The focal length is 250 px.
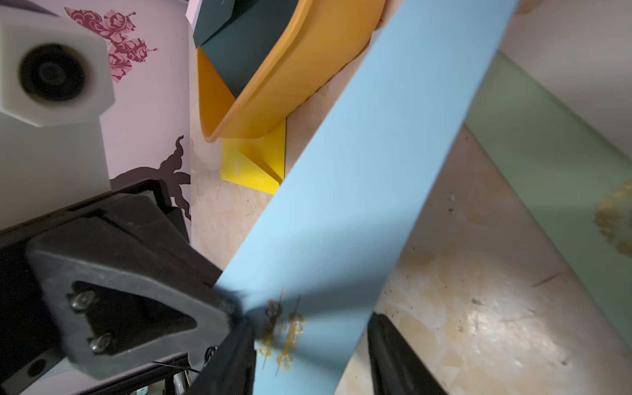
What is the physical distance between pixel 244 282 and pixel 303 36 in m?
0.133

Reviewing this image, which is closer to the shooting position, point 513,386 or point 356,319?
point 356,319

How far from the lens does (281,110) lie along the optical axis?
23.7 cm

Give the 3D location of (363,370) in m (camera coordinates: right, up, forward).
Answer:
(0.035, -0.119, 0.186)

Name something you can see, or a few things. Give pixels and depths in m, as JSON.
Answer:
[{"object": "light green envelope", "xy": [557, 161], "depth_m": 0.099}]

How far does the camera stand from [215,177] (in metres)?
0.483

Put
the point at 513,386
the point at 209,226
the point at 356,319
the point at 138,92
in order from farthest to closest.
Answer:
the point at 138,92, the point at 209,226, the point at 513,386, the point at 356,319

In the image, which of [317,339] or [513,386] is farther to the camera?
[513,386]

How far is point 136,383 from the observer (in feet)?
2.245

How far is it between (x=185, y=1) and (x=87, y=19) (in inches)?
10.26

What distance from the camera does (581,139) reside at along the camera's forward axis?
9.3cm

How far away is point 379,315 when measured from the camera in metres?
0.090

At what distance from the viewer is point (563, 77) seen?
96 millimetres

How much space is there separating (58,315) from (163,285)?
0.186ft

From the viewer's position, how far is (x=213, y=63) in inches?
11.48

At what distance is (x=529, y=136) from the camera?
0.345ft

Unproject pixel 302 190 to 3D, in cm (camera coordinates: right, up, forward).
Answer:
(-0.5, 0.3, 9.2)

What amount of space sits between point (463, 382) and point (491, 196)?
9.1 centimetres
